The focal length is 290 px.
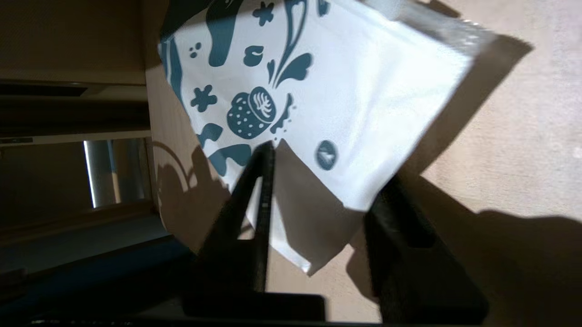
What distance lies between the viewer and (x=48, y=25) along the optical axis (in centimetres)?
28.8

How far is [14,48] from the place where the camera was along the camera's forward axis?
0.896 feet

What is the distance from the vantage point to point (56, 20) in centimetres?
29.1

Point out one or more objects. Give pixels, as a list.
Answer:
- printed bag (345, 105)
